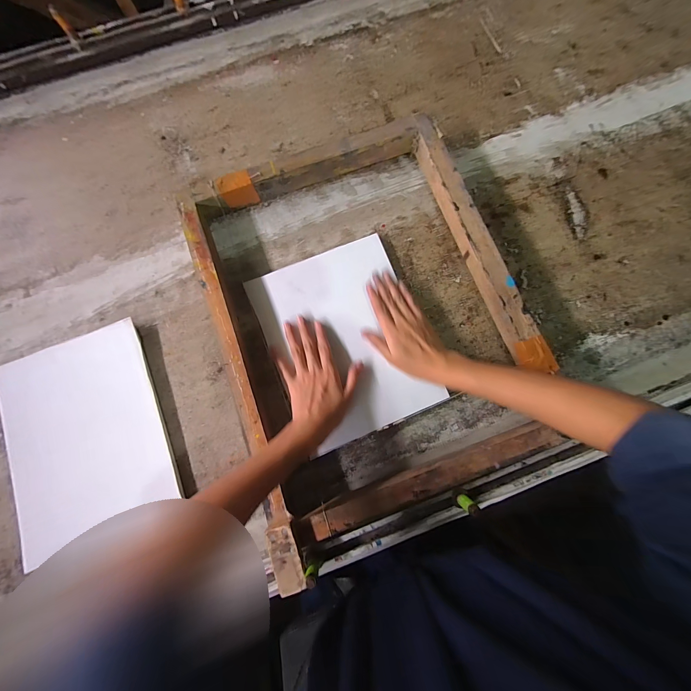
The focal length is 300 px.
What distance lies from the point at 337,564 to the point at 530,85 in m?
0.803

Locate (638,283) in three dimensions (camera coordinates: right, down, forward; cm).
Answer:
(44.4, -9.3, 45.8)

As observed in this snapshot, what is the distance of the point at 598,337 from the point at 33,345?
0.830m

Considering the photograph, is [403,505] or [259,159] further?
[259,159]

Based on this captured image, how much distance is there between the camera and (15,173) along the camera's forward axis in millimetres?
507

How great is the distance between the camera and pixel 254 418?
37.5cm

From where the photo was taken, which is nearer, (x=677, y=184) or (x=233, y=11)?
(x=677, y=184)

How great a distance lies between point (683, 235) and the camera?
470 mm

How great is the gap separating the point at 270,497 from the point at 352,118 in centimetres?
59.8

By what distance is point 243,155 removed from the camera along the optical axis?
510 mm

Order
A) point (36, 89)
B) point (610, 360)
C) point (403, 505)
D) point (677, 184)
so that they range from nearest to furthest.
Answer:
point (403, 505) → point (610, 360) → point (677, 184) → point (36, 89)

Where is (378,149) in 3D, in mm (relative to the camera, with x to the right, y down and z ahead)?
(50, -301, 464)

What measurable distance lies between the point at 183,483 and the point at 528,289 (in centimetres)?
56.1

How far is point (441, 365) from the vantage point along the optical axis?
0.382 meters

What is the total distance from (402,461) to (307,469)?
0.128 meters

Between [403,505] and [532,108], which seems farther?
[532,108]

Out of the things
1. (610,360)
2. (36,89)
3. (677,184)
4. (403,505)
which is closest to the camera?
(403,505)

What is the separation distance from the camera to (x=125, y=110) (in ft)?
1.734

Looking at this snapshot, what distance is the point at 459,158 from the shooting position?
1.641 feet

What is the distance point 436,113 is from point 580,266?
35.2cm

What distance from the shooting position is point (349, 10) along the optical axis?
556 mm

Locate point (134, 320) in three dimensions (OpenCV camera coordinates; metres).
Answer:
(-0.311, -0.036, 0.445)

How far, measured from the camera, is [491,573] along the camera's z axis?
0.502 m
